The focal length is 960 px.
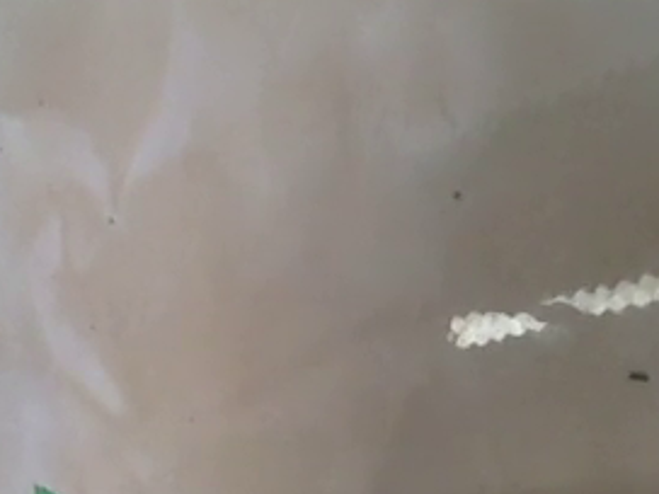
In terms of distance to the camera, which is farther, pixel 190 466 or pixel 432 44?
pixel 190 466

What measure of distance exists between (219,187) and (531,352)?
3.9cm

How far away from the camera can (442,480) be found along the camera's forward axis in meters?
0.086

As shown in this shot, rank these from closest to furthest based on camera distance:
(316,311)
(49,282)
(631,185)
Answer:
(631,185), (316,311), (49,282)

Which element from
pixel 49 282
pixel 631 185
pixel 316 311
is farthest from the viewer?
pixel 49 282

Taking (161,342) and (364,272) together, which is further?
(161,342)

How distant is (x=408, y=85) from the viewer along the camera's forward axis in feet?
0.268

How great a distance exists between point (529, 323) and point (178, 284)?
45mm

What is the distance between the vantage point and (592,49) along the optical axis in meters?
0.070

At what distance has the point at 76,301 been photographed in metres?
0.123

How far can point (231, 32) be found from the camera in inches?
3.75

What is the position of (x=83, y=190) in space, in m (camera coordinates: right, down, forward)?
(-0.030, -0.007, 0.117)

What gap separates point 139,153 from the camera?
0.108 metres

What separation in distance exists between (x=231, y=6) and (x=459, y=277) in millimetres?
35

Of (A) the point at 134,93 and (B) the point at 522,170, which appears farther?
(A) the point at 134,93

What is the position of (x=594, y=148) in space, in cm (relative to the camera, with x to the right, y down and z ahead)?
(2.0, -0.7, 7.1)

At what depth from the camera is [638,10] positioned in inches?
2.65

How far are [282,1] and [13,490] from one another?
0.304 feet

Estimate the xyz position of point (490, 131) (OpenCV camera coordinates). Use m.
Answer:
(0.013, -0.009, 0.077)

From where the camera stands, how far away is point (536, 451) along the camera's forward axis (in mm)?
78

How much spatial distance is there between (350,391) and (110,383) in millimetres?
42

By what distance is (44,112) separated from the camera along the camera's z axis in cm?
12.0
